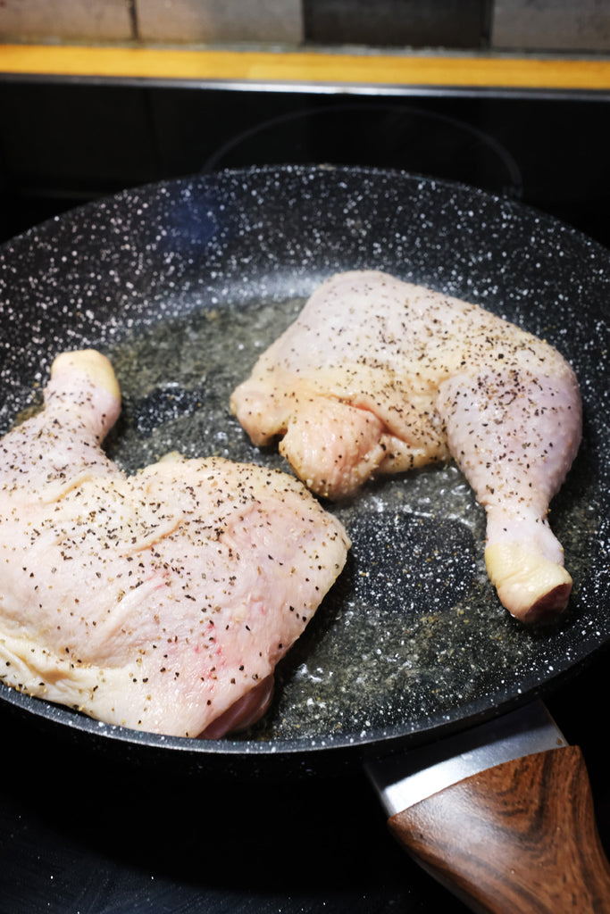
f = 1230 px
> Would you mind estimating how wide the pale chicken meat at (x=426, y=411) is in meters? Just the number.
0.145
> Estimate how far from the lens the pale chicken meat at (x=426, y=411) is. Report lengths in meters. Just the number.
0.583
